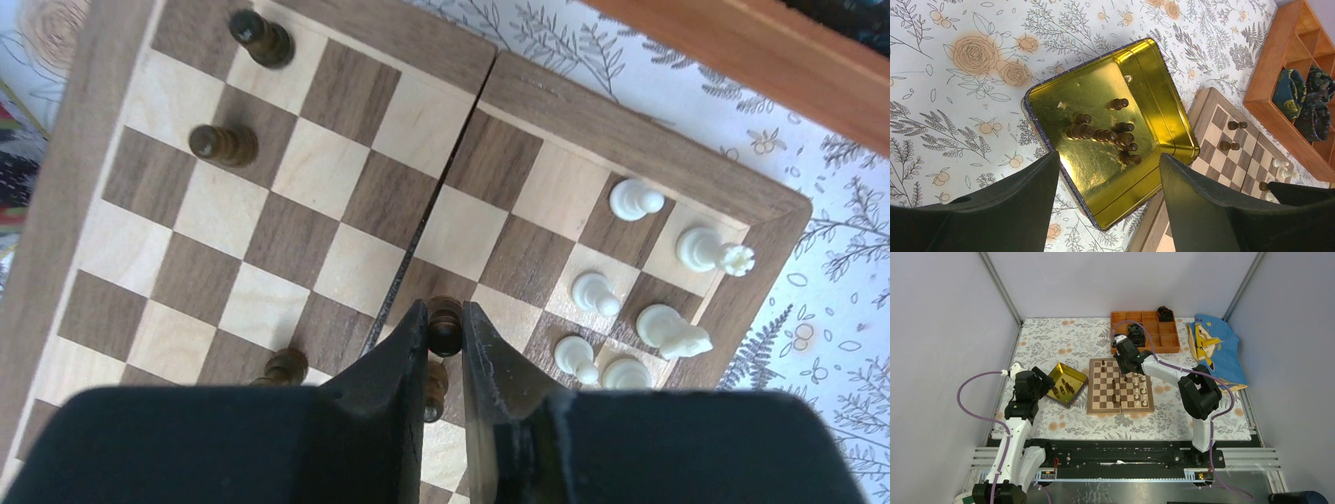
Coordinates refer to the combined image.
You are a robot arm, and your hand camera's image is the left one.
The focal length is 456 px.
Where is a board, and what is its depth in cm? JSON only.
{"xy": [315, 173], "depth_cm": 17.4}
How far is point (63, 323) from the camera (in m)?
0.184
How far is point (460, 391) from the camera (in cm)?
19.2
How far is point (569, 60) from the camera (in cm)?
19.4
